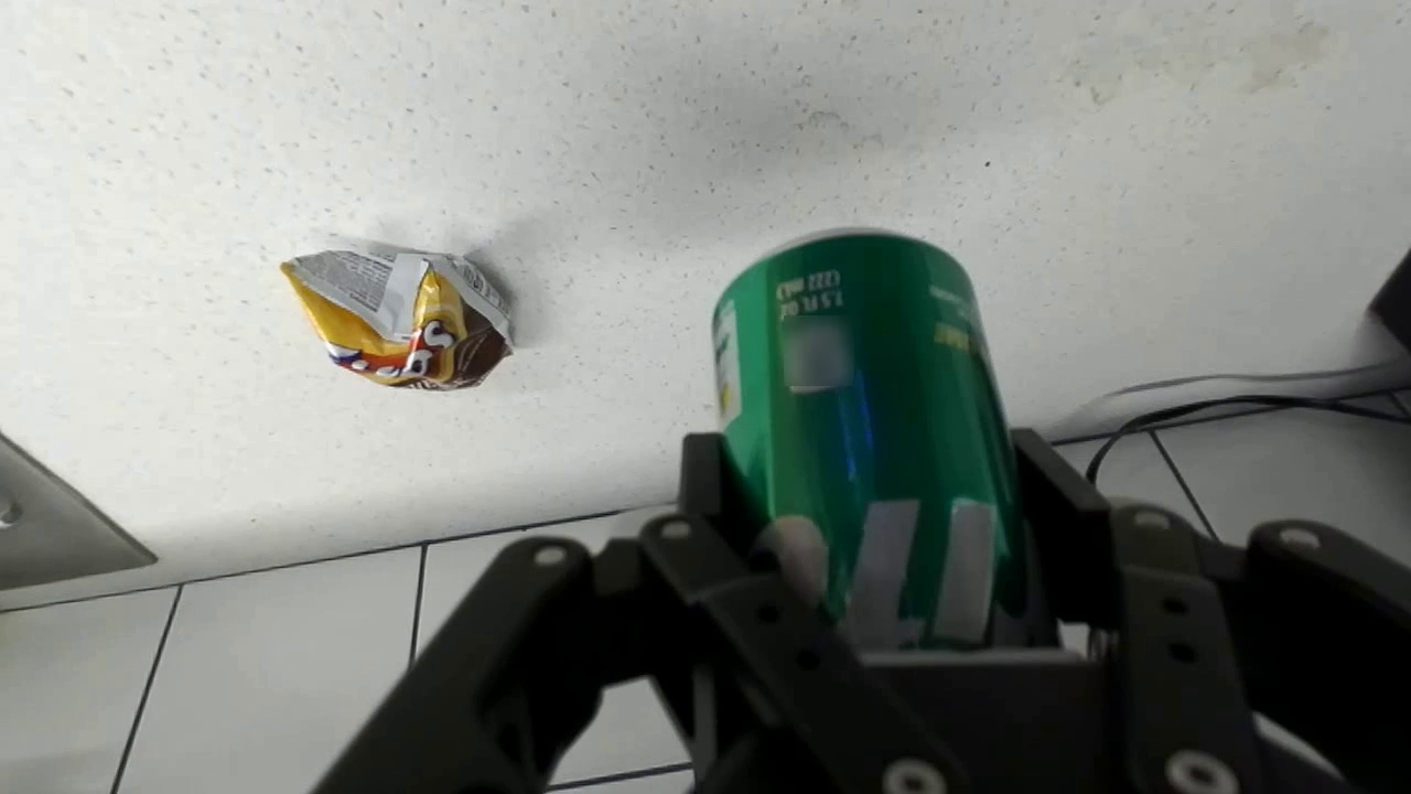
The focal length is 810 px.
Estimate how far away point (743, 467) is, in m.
0.143
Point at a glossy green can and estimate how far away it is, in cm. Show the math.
Pixel: (871, 343)
Opposite edges: (741, 480), (1003, 416)
Size in pixels = √((1003 - 741)² + (480 - 416)²) = 270 px
Real size ≈ 4.8 cm
Distance = focal length · real size / size in pixels = 810 · 4.8 / 270 = 14.4 cm
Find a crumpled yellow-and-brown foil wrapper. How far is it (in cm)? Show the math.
Pixel: (410, 321)
Opposite edges: (304, 307), (513, 328)
Size in pixels = √((513 - 304)² + (328 - 307)²) = 210 px
Real size ≈ 10.6 cm
Distance = focal length · real size / size in pixels = 810 · 10.6 / 210 = 40.9 cm
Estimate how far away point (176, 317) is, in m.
0.452
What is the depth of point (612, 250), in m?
0.452
